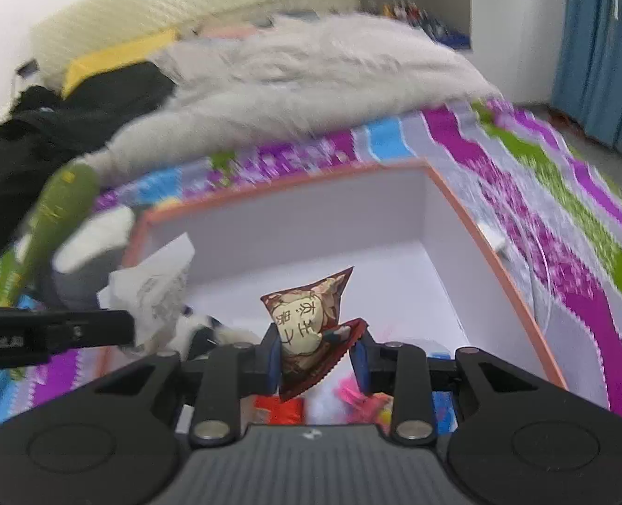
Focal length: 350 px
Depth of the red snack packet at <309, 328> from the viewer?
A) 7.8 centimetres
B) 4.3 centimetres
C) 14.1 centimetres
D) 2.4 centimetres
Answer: C) 14.1 centimetres
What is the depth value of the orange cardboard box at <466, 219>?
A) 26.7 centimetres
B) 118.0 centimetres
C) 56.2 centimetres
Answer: A) 26.7 centimetres
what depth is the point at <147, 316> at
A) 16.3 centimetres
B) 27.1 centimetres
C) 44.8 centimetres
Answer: A) 16.3 centimetres
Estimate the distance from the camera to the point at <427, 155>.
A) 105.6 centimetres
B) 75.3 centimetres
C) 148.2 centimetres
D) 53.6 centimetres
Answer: D) 53.6 centimetres
